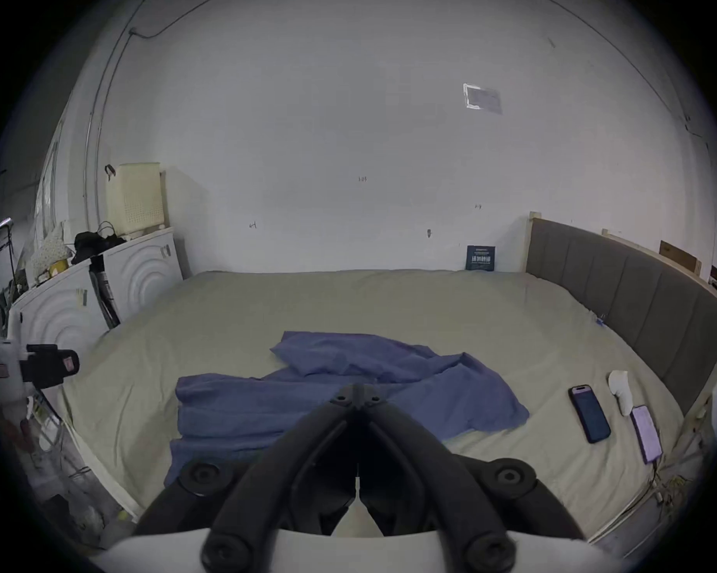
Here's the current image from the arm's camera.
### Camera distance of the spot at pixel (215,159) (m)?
1.000

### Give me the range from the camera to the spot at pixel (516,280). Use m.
0.870

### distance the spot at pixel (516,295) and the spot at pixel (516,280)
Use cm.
19.2

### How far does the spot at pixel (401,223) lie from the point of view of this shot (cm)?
108.3

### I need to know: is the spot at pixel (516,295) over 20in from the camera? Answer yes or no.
Yes

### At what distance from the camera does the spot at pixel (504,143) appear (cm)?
85.0

